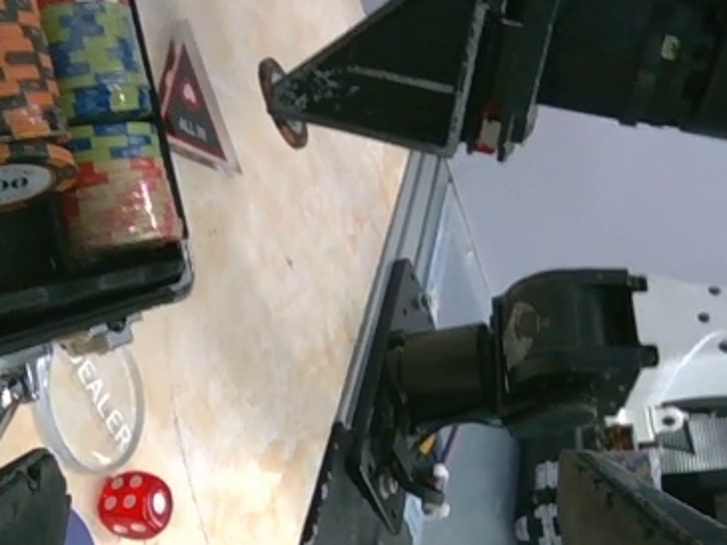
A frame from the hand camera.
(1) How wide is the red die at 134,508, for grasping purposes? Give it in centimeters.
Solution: ~2.4 centimeters
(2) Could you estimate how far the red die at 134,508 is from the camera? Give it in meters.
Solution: ~0.279 meters
